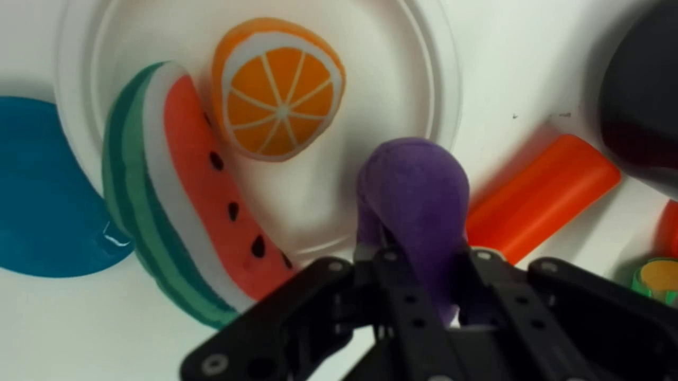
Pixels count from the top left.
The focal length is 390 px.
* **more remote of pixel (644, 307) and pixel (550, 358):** Pixel (644, 307)
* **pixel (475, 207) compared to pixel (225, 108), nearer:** Pixel (225, 108)
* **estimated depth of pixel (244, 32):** 0.141 m
